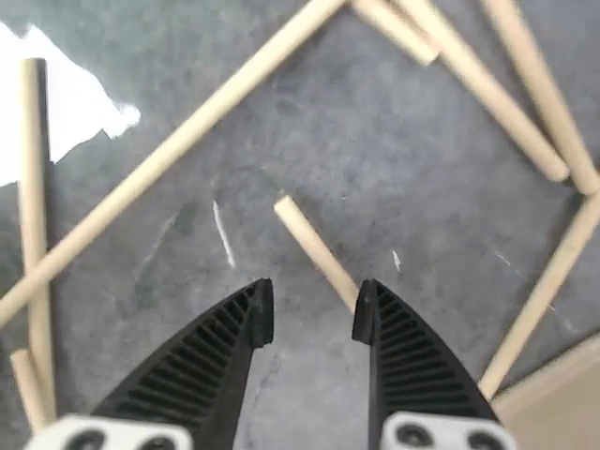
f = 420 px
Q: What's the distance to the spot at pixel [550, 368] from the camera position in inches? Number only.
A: 5.8
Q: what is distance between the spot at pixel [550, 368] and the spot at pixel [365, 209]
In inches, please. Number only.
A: 3.5
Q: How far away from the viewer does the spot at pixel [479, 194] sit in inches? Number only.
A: 5.2
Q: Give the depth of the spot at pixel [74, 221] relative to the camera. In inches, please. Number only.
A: 5.2
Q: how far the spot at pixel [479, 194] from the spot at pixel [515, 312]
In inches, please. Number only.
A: 1.8
